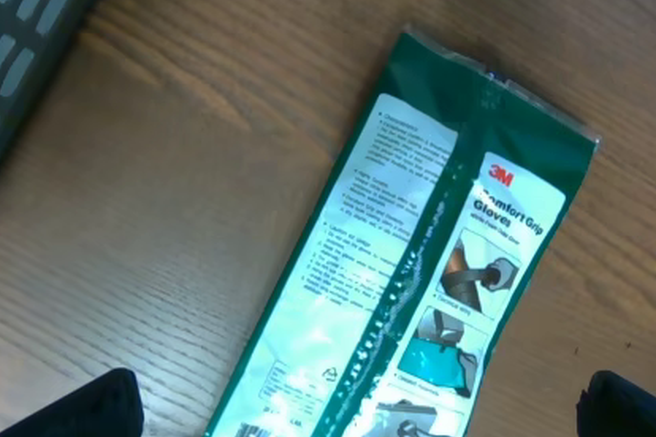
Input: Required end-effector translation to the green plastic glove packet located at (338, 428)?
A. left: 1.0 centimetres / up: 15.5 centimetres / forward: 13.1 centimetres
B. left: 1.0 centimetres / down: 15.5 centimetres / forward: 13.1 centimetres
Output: B
